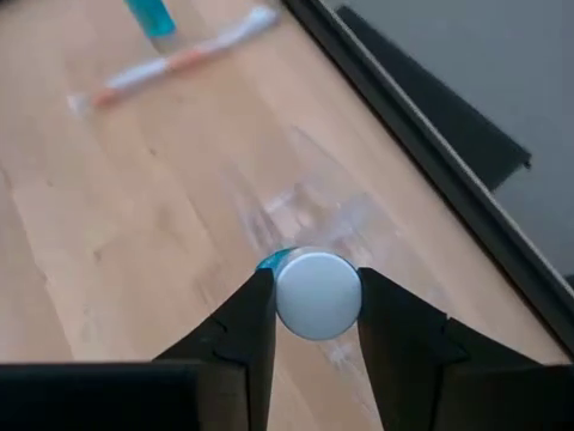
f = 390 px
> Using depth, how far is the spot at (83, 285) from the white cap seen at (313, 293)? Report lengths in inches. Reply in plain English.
The Euclidean distance from the spot at (83, 285) to the white cap seen at (313, 293) measures 11 inches.
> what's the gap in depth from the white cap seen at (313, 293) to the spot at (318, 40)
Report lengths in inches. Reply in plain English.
The difference in camera distance, the spot at (318, 40) minus the white cap seen at (313, 293), is 9 inches.
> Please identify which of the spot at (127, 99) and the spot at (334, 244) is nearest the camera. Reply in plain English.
Looking at the spot at (127, 99) and the spot at (334, 244), the camera sits closer to the spot at (334, 244).
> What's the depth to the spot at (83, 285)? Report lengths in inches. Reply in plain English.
From where the picture was taken, the spot at (83, 285) is about 12 inches away.
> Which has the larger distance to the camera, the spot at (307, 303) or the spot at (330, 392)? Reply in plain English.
In terms of distance to the camera, between the spot at (307, 303) and the spot at (330, 392) the larger belongs to the spot at (330, 392).
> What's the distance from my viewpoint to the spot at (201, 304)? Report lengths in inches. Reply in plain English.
Along the camera's viewing axis, the spot at (201, 304) is 11 inches out.
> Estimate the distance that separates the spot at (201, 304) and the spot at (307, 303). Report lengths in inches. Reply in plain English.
The segment joining the spot at (201, 304) and the spot at (307, 303) has a length of 8 inches.
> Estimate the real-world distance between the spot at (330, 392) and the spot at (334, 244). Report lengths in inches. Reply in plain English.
Straight-line distance, the spot at (330, 392) to the spot at (334, 244): 4 inches.
